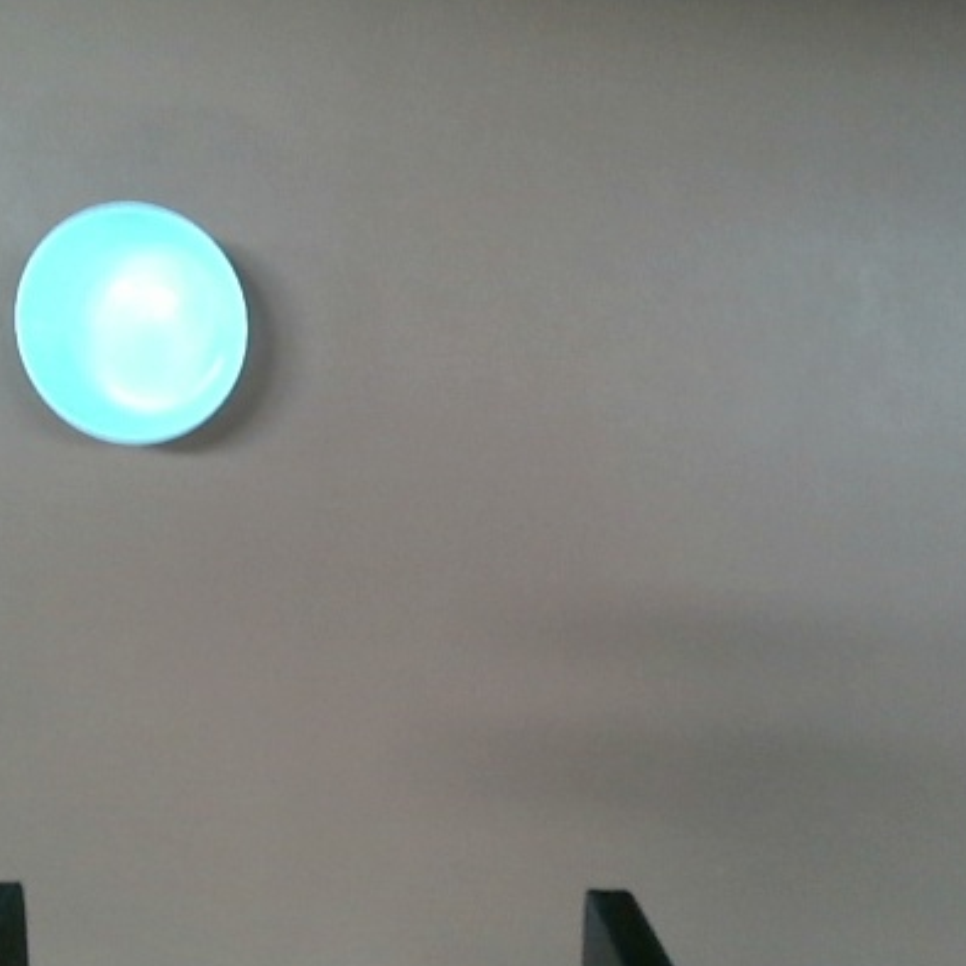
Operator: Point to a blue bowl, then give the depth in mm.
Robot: <131, 322>, 524 mm
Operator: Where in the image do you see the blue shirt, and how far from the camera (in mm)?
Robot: I don't see any blue shirt in this image.
